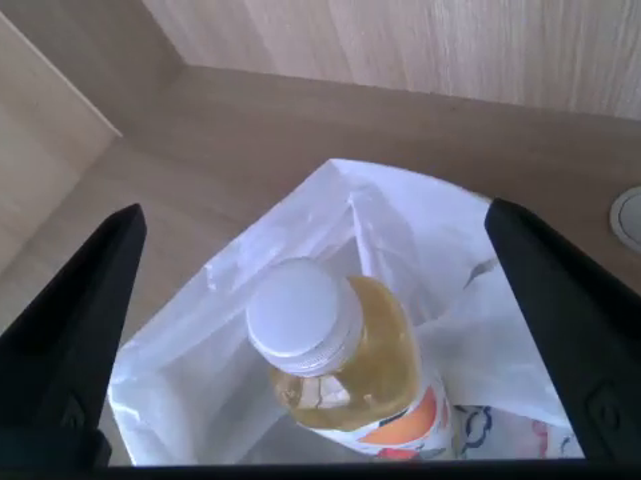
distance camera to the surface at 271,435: 11.7 inches.
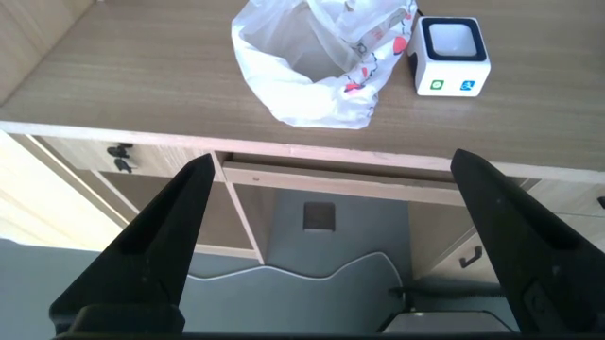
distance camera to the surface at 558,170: 16.3 inches.
